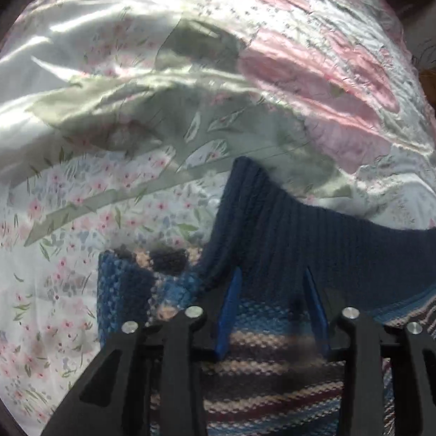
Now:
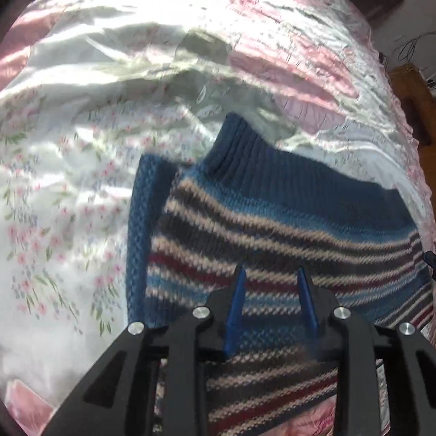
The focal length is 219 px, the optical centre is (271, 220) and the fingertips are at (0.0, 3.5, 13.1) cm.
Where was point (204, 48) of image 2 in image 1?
[202, 47]
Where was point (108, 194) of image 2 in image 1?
[69, 306]
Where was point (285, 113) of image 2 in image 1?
[320, 146]
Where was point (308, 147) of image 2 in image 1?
[346, 195]
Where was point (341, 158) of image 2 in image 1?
[383, 202]
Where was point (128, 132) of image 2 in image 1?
[80, 208]
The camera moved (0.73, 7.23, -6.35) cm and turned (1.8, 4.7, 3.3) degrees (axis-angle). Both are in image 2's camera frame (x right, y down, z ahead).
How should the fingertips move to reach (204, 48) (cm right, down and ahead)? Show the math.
In image 1: (202, 47)
Lens distortion: too large to triangulate
Estimated depth ≈ 18.6 cm
Right of the camera ≈ -7.9 cm
Down from the camera ≈ -20.0 cm
From the fingertips = (right, down, depth) - fingertips = (-7.9, -20.0, 18.6) - (0.0, 3.5, 13.1) = (-7.9, -23.5, 5.5) cm
Between the fingers? no
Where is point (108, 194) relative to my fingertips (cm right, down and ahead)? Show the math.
In image 1: (69, 306)
Lens distortion: too large to triangulate
Estimated depth ≈ 12.3 cm
Right of the camera ≈ -11.7 cm
Down from the camera ≈ -1.8 cm
From the fingertips = (right, down, depth) - fingertips = (-11.7, -1.8, 12.3) - (0.0, 3.5, 13.1) = (-11.7, -5.3, -0.8) cm
Between the fingers? no
